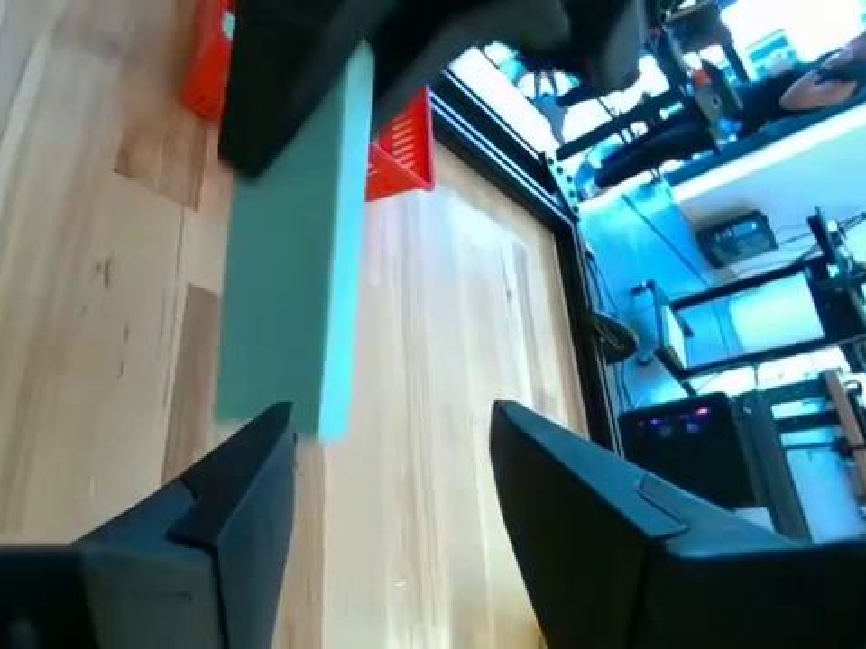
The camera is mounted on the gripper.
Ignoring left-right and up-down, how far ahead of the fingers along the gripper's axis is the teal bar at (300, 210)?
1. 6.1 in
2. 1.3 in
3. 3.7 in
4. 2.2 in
2

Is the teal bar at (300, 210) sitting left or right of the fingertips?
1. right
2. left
2

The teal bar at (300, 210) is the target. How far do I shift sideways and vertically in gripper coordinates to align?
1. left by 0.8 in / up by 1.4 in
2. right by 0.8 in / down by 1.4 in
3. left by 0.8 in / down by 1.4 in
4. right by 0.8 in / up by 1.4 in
1

